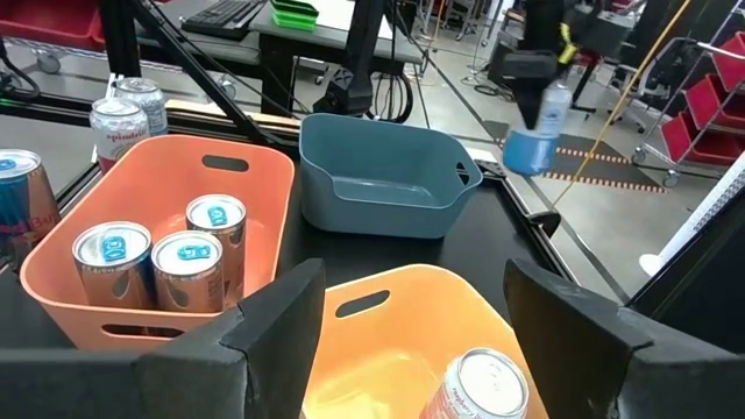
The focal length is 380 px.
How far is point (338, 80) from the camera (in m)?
0.67
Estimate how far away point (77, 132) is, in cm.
65.0
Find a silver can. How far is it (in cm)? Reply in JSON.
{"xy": [137, 89], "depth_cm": 55.2}
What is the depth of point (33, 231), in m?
0.37
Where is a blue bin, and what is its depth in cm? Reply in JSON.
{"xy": [384, 185], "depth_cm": 72.1}
